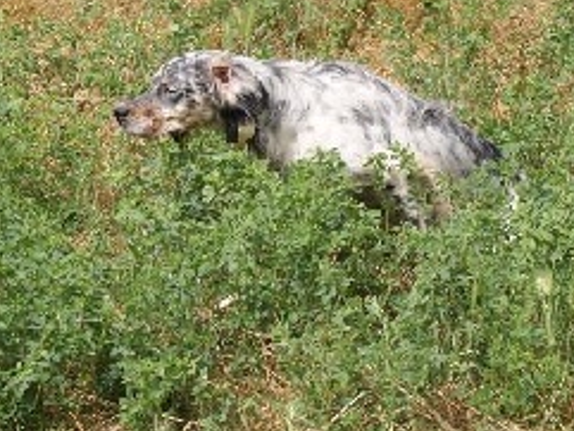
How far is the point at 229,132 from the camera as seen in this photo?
303 inches

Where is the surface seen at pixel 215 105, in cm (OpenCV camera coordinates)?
(-25, -39, 766)

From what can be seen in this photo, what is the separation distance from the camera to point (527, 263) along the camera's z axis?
654 cm

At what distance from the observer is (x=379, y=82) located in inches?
314

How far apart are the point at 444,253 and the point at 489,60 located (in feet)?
8.55

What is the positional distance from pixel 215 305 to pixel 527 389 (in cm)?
109

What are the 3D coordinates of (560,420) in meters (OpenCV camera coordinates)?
(0.82, 0.61, 6.42)

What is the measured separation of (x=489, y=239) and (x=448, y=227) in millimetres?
156

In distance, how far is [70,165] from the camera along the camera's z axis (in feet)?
26.7

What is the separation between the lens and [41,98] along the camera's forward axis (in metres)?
8.69

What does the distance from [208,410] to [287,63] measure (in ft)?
6.25

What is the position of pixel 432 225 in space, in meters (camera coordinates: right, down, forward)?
(0.51, 0.03, 7.54)

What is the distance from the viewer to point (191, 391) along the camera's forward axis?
21.5ft

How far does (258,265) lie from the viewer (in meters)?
6.87

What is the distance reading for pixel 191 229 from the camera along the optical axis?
6940mm

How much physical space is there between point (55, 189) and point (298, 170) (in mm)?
1331

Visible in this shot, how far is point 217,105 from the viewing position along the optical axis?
25.1 ft

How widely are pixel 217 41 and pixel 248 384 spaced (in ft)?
10.3
